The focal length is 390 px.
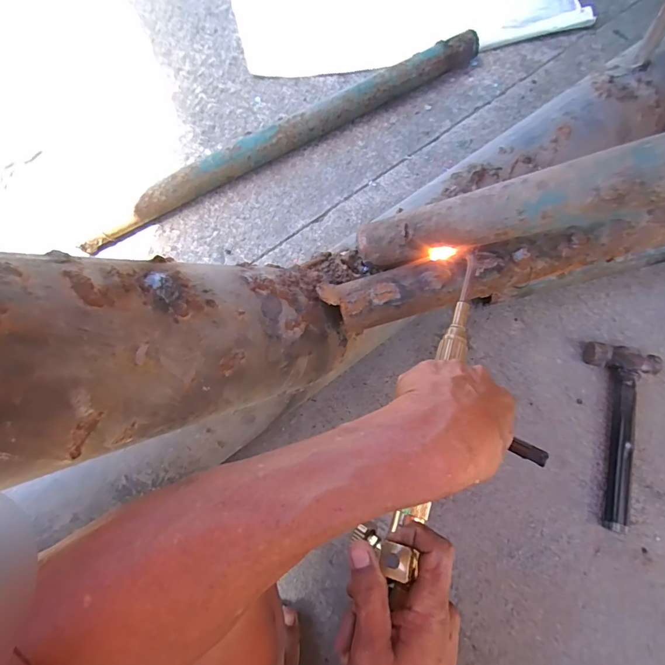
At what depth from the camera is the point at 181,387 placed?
1.019 feet

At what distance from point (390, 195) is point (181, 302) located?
22.95 inches

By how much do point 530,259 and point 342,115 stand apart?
0.557 metres

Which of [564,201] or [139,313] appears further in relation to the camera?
[564,201]

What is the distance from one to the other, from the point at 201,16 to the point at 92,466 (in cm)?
113.2

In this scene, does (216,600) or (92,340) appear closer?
(216,600)

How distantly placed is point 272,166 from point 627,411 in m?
0.773

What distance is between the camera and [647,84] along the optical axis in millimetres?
637

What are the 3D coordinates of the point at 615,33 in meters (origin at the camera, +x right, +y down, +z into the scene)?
(0.662, -0.699, 0.908)

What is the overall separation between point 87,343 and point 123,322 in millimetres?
29

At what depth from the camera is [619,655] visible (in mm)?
495

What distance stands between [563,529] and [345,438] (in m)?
0.501

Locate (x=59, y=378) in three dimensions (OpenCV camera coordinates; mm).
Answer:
(-166, 28, 236)

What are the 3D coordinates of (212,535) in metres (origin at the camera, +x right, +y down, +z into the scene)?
(-0.060, 0.101, 0.193)

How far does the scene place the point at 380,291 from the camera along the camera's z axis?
43.8 centimetres

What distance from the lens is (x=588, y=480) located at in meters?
0.572

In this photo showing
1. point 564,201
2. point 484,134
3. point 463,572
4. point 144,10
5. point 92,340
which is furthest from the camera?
point 144,10

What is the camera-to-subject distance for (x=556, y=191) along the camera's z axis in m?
0.368

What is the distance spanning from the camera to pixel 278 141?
78.2cm

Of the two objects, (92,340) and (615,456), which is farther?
(615,456)

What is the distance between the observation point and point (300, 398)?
0.538 metres

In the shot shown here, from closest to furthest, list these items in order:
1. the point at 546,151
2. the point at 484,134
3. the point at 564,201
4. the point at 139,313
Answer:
the point at 139,313
the point at 564,201
the point at 546,151
the point at 484,134

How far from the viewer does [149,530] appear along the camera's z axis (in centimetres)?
19.5
